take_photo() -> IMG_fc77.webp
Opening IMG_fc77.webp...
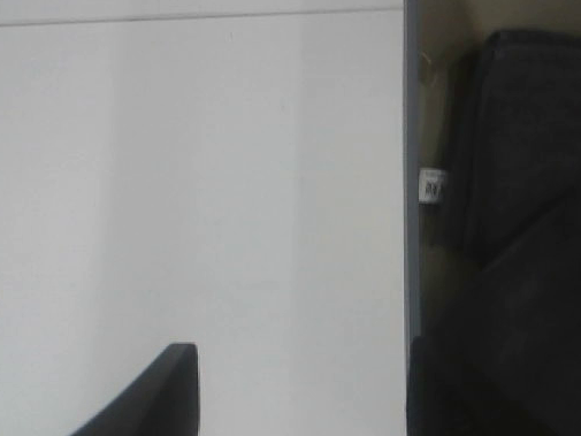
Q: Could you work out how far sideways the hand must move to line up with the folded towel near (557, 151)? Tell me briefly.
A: Best guess: 7.5 inches right.
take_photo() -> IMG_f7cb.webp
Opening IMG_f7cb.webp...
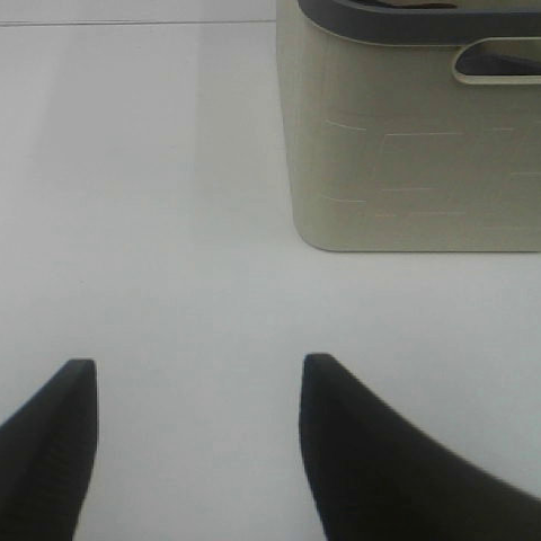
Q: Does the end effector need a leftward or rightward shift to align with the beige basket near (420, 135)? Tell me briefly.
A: Right, no doubt.
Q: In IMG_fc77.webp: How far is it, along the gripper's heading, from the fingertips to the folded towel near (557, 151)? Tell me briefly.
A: The folded towel near (557, 151) is 11.9 inches ahead.
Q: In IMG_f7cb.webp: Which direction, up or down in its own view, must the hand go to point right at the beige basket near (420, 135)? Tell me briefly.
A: Up, as the camera sees it.
